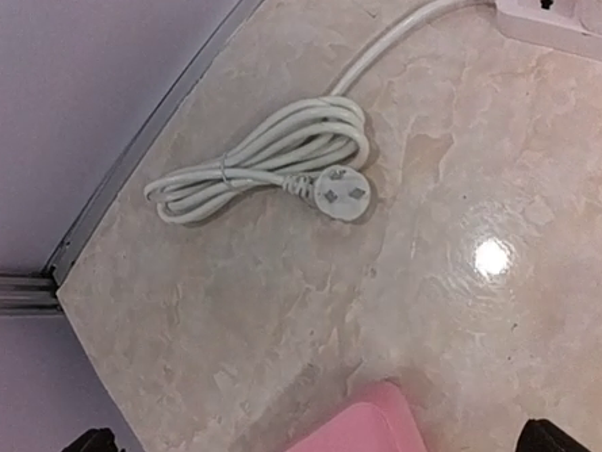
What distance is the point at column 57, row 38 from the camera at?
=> 12.2 inches
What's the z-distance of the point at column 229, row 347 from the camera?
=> 13.5 inches
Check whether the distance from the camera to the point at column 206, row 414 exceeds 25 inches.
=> No
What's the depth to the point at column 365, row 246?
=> 12.0 inches
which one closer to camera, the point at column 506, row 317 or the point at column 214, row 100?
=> The point at column 506, row 317
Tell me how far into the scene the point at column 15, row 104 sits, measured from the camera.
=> 12.7 inches
